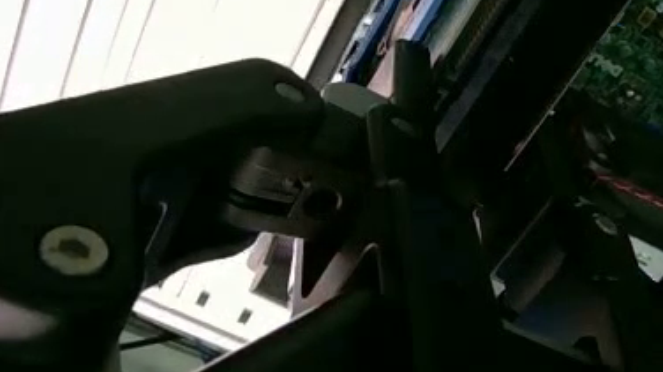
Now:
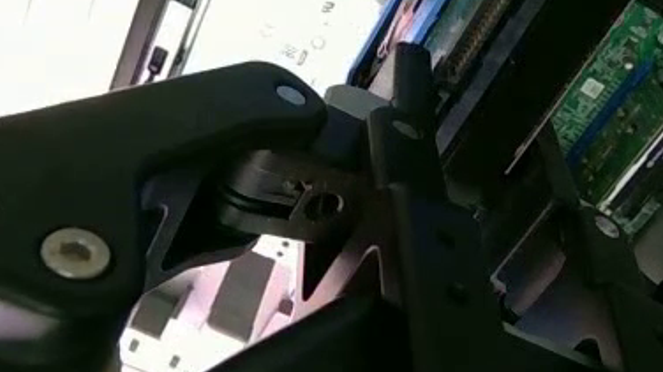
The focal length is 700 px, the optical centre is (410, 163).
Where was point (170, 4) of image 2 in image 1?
out of view
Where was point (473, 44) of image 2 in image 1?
moved
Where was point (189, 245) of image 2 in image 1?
on the gripper
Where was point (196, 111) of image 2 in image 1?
on the gripper
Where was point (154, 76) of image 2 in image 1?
out of view
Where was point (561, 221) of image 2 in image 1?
on the gripper
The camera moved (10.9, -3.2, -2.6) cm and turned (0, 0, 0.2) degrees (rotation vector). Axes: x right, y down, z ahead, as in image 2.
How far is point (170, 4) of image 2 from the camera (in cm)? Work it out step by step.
Same point in image 1: out of view, so can't triangulate
Depth by eye ~ 29.9 cm
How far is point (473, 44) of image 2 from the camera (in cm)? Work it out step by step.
Same point in image 1: it moved, so can't triangulate
Depth by eye ~ 13.8 cm
